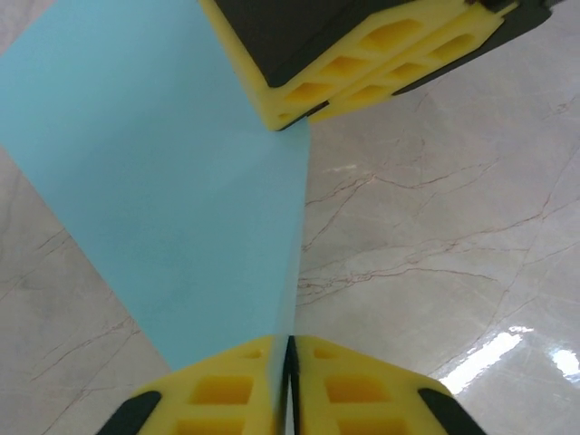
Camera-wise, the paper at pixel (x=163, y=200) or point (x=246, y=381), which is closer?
point (x=246, y=381)
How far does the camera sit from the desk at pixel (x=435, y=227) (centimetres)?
about 13.2 cm
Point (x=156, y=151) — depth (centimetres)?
about 14.0 cm
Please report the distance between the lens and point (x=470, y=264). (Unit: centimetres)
about 12.9 cm
